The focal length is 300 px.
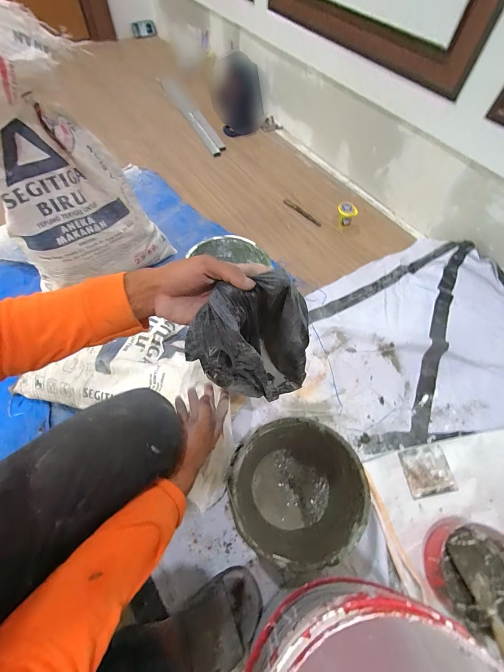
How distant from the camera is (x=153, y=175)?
1.378 metres

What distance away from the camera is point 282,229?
1232mm

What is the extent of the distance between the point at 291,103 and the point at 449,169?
90.2cm

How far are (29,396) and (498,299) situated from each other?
1.477 metres

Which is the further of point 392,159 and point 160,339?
point 392,159

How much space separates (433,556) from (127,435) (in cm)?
66.2

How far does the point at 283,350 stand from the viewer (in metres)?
0.496

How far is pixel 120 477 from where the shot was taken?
38.4 centimetres

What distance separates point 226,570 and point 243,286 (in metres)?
0.612

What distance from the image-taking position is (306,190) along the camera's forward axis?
1334 millimetres

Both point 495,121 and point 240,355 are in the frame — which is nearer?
point 240,355

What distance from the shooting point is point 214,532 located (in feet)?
2.145

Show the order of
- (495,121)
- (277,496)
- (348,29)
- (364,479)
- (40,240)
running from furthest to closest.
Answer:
1. (348,29)
2. (495,121)
3. (40,240)
4. (277,496)
5. (364,479)

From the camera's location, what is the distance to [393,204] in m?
1.306

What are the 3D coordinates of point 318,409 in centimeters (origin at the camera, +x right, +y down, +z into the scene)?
(18.3, 20.2, 81.2)

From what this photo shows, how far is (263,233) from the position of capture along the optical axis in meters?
1.220

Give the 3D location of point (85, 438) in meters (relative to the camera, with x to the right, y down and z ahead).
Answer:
(-0.211, 0.130, 0.376)

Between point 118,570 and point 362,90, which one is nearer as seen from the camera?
point 118,570

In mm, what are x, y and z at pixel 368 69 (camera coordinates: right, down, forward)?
(463, -1064, 1182)

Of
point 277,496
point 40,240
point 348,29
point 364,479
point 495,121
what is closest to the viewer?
point 364,479

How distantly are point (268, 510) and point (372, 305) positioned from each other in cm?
71.0

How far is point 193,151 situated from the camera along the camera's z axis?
5.153ft

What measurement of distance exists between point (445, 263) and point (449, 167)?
0.356 meters
